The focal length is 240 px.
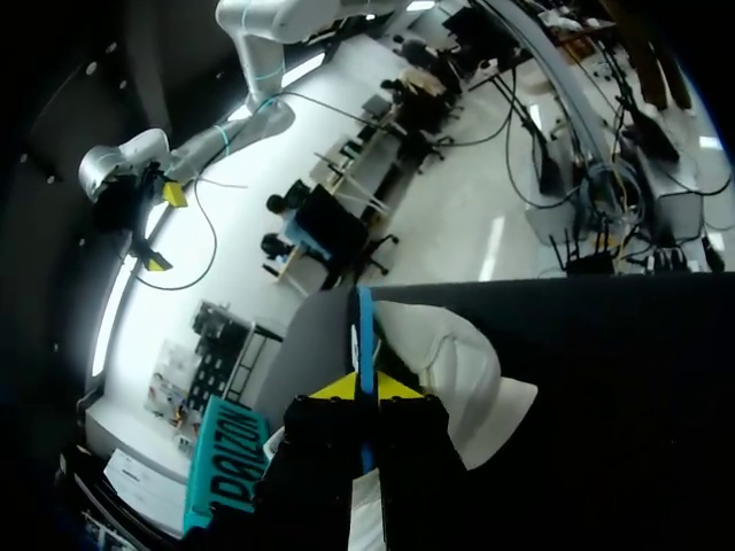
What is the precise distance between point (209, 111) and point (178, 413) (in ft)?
13.338

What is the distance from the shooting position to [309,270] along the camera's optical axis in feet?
9.849

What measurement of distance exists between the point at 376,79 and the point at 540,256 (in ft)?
15.392

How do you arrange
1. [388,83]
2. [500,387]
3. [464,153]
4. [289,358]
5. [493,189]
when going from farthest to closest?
1. [388,83]
2. [464,153]
3. [493,189]
4. [289,358]
5. [500,387]

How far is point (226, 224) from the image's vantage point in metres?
2.643

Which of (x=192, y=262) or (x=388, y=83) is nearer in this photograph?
(x=192, y=262)

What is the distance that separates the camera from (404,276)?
75.17 inches

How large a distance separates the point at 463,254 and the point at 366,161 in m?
2.753

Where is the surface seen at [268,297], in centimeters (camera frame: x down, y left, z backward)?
(19.9, 124.2, -284.1)

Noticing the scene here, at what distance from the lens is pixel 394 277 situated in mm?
2029

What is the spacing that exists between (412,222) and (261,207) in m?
1.948

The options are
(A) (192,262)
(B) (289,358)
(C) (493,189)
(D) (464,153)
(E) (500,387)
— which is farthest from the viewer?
(A) (192,262)

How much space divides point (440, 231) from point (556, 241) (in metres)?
1.128

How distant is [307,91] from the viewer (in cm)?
310.4

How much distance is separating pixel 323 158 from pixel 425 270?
93.34 inches

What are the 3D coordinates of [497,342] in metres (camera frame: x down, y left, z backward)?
(0.050, -0.107, -0.176)

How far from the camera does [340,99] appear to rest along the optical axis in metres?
3.354

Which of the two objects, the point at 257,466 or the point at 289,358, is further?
the point at 289,358

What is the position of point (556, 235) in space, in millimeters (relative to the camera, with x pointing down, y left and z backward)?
(-175, -715, -705)

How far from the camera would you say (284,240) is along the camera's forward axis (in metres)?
2.809

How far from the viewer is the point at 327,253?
2160 millimetres

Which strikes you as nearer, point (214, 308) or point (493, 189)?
point (493, 189)

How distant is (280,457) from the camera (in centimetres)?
6.0
